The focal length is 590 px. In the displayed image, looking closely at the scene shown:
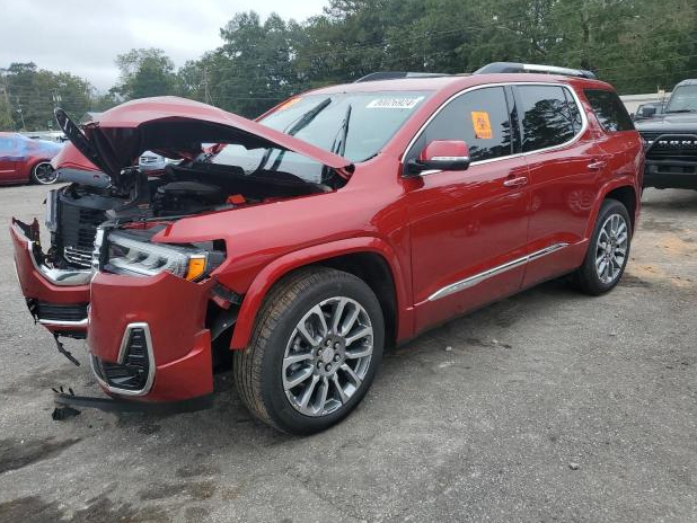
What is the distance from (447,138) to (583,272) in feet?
6.60

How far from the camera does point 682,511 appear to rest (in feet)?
7.79

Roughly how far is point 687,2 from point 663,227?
4379cm

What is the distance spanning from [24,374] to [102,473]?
1.48 m

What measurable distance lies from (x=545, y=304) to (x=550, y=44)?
1829 inches

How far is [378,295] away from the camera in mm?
3275

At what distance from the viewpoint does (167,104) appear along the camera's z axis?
2673 mm

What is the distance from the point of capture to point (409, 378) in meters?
3.57

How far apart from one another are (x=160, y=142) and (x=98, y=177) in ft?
2.76

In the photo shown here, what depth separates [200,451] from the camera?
2912 mm

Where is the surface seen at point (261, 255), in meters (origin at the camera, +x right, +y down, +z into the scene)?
(-0.39, -0.03, 2.61)

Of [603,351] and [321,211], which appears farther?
[603,351]

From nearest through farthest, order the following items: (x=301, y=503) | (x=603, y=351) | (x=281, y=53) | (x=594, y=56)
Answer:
1. (x=301, y=503)
2. (x=603, y=351)
3. (x=594, y=56)
4. (x=281, y=53)

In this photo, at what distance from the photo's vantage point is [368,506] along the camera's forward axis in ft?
8.02

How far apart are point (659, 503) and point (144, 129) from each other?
2.86 m

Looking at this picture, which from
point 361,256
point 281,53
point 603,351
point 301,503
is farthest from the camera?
point 281,53

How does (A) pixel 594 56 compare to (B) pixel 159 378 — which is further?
(A) pixel 594 56

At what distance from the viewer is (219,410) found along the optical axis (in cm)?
329

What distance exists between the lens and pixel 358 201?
3006 mm

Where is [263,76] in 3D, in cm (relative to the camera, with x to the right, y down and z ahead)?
(-1022, -2226, 7053)

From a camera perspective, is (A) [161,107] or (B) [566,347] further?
(B) [566,347]

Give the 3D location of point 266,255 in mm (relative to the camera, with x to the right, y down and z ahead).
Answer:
(-367, -28, 2630)

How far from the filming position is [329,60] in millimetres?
59392
